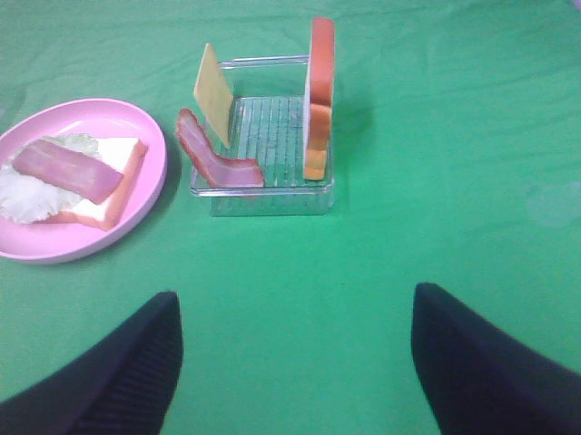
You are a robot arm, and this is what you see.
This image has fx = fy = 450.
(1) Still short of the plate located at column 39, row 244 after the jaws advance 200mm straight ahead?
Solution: yes
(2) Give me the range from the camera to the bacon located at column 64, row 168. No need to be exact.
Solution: The distance between the lens and the bacon located at column 64, row 168 is 467mm.
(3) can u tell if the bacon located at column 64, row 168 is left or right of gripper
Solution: Horizontally, the bacon located at column 64, row 168 is offset from the gripper to the left.
